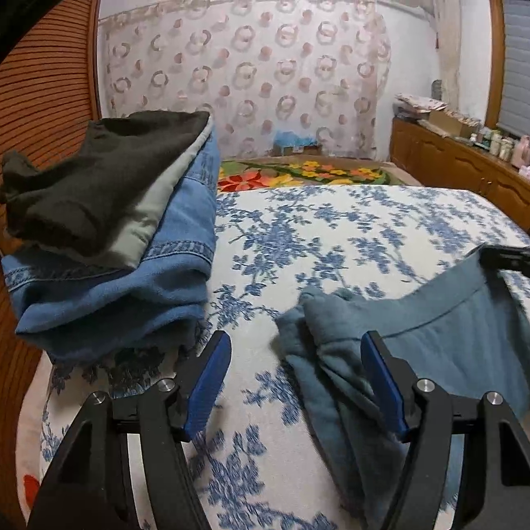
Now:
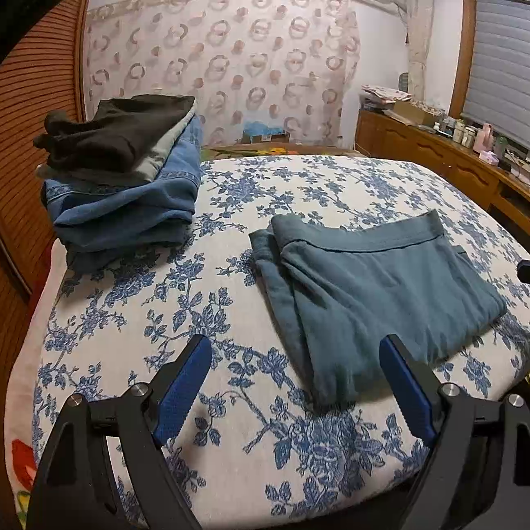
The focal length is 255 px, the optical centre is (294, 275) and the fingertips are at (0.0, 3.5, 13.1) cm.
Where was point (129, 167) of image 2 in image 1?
[97, 246]
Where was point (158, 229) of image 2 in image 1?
[154, 335]
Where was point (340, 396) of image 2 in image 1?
out of view
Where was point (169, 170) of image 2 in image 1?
[165, 239]
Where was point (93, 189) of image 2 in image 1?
[60, 271]
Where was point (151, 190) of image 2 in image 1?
[132, 290]
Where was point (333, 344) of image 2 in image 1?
out of view
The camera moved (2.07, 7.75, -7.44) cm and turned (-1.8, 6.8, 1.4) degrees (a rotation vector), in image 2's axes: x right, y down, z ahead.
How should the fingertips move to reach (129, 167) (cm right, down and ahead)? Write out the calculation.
In image 1: (97, 246)
Lens distortion: too large to triangulate
Depth by eye ≈ 16.8 cm
Right of the camera ≈ -14.1 cm
Down from the camera ≈ -9.3 cm
Offset = (right, down, depth) − fingertips = (-14.1, -9.3, 16.8) − (0.0, 3.5, 13.1) = (-14.1, -12.8, 3.7) cm
Between the fingers? no
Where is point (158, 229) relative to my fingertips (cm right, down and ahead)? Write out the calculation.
In image 1: (154, 335)
Lens distortion: too large to triangulate
Depth by eye ≈ 20.7 cm
Right of the camera ≈ -12.6 cm
Down from the camera ≈ -4.3 cm
Offset = (right, down, depth) − fingertips = (-12.6, -4.3, 20.7) − (0.0, 3.5, 13.1) = (-12.6, -7.8, 7.6) cm
Between the fingers? no
